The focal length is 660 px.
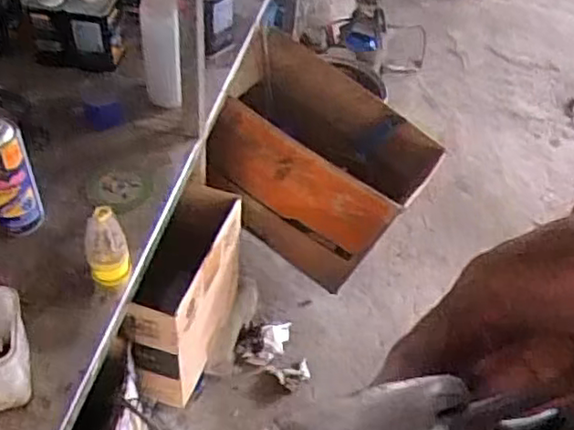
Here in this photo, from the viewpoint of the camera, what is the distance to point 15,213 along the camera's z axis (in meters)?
0.855

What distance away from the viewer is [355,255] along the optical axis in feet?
4.164

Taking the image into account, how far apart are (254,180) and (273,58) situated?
9.47 inches

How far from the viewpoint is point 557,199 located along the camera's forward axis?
5.919ft

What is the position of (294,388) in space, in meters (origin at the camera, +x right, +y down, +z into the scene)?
(0.015, 0.345, 1.313)

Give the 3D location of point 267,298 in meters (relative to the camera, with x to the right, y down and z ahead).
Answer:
(-0.041, 0.179, 1.423)

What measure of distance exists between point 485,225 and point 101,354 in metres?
1.186

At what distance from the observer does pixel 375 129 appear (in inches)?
51.98

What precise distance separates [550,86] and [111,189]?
1.564 m

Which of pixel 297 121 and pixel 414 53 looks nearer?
pixel 297 121

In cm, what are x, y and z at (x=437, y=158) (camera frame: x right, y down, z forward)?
(30.2, -11.4, 135.1)

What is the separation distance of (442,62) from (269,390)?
115.8cm

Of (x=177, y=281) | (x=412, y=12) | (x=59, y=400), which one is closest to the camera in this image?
(x=59, y=400)

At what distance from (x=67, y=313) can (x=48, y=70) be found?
0.478m

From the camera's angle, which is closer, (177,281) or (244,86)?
(177,281)

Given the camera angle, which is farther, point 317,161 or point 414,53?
point 414,53

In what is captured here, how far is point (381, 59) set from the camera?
1.883m

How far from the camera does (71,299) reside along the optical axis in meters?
0.849

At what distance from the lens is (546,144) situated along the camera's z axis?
189.3 centimetres

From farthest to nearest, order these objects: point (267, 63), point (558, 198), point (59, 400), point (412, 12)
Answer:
point (412, 12), point (558, 198), point (267, 63), point (59, 400)

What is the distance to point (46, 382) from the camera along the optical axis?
76.5 centimetres

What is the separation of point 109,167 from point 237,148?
0.289 meters

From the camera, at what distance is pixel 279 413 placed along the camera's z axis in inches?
50.31
